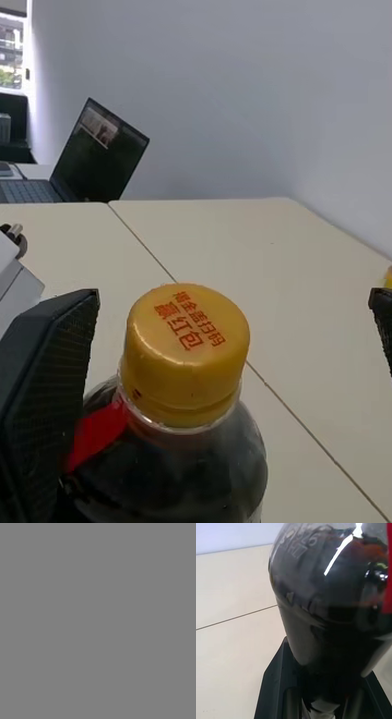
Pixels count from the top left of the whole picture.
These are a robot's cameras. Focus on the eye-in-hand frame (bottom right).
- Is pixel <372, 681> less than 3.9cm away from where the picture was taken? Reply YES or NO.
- NO.
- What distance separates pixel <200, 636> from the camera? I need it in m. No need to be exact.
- Roughly 0.22m.
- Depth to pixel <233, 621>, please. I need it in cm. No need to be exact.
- Roughly 25cm.
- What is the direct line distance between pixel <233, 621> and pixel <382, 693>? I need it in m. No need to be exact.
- Roughly 0.23m.
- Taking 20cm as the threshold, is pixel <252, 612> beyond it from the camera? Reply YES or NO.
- YES.
